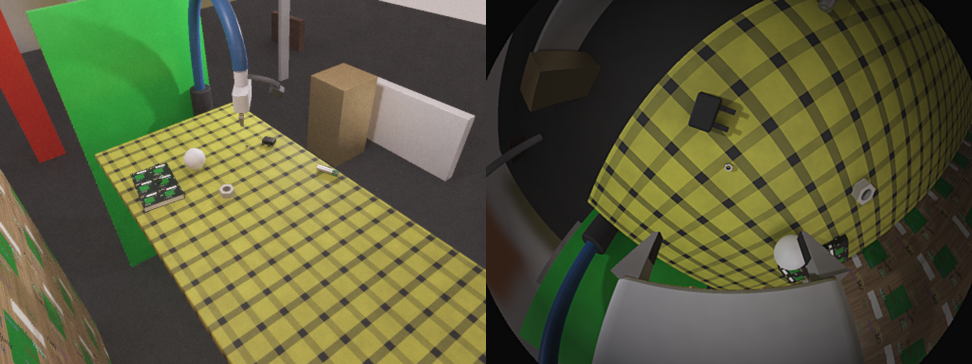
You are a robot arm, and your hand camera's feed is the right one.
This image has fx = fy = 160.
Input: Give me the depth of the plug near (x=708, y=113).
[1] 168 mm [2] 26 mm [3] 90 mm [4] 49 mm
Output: [1] 168 mm
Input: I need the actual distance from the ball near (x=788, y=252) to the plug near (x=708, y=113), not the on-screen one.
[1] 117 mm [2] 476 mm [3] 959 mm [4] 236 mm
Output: [4] 236 mm
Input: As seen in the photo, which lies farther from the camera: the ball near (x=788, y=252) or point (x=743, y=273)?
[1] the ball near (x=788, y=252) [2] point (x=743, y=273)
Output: [2] point (x=743, y=273)
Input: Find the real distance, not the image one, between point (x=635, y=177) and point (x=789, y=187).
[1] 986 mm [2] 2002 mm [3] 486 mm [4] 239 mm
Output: [4] 239 mm
